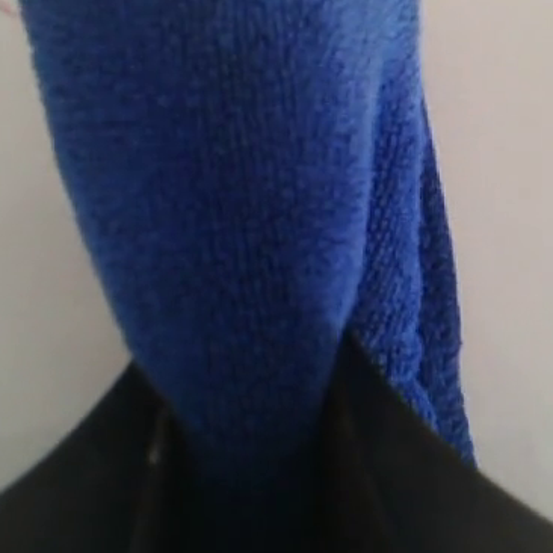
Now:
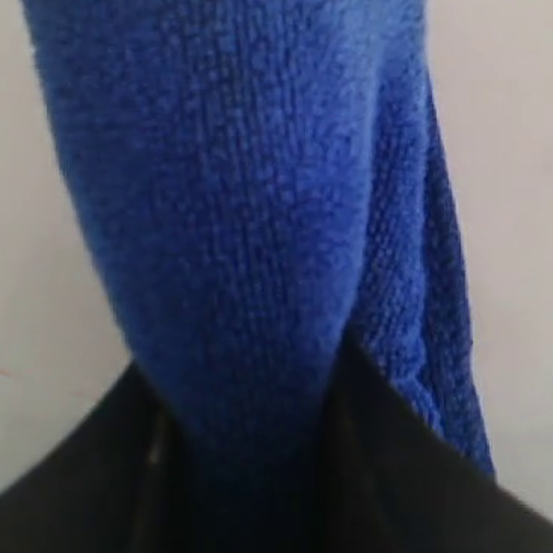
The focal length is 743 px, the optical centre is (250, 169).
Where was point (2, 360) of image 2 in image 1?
hidden
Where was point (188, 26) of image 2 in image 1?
moved
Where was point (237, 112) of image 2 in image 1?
moved
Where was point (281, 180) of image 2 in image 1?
moved
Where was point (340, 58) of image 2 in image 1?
moved
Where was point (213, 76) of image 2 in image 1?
moved
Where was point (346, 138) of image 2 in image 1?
moved
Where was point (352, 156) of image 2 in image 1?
moved
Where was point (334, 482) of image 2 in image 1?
on the gripper
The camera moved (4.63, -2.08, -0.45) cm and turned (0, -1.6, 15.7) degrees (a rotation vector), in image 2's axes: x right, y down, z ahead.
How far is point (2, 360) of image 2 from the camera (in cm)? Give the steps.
Match in image 1: hidden, so can't triangulate
Depth ≈ 14.7 cm
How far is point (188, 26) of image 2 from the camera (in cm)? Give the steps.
Match in image 1: it moved, so can't triangulate
Depth ≈ 7.4 cm
